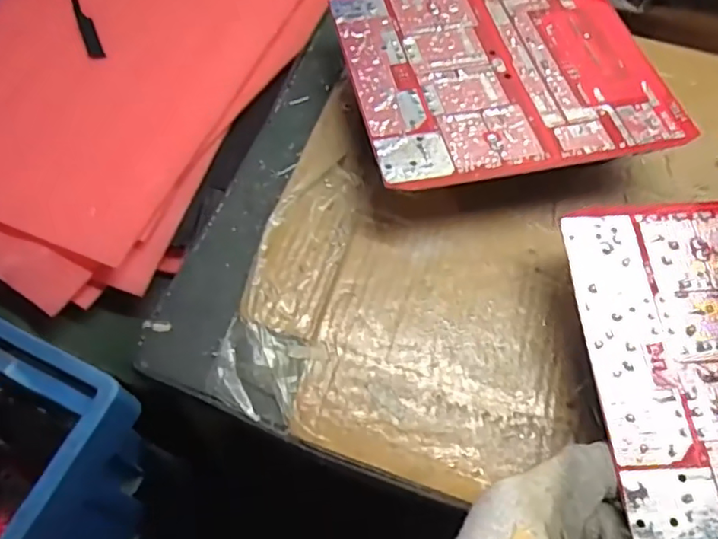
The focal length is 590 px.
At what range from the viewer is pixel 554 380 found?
13.65 inches

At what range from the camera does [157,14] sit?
0.540m

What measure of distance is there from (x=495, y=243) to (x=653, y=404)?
13.0 cm

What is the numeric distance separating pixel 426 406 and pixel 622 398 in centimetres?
9.9

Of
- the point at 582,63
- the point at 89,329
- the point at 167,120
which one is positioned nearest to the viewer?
the point at 582,63

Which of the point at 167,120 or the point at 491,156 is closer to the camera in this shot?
the point at 491,156

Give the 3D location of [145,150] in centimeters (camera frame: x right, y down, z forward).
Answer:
(-17.9, -10.0, 48.6)

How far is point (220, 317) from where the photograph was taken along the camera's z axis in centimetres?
35.4

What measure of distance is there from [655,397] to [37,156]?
0.466 m

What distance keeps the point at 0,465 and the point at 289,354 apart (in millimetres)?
228

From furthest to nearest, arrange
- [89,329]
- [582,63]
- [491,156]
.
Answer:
[89,329] > [582,63] > [491,156]

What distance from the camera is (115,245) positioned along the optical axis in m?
0.433

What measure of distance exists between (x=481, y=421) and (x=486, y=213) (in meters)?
0.138

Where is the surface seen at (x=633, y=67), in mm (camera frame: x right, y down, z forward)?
(181, -134, 405)

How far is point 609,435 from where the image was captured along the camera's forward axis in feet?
0.986

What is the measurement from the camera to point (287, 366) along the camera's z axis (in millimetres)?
335

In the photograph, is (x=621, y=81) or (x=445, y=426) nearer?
(x=445, y=426)

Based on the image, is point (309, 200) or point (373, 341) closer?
point (373, 341)

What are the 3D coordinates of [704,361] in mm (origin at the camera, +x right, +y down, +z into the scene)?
(177, 47, 316)

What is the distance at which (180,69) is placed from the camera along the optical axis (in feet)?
1.717

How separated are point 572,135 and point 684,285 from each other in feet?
0.356

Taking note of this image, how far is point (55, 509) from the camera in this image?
10.54 inches

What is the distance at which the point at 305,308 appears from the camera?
0.353 meters
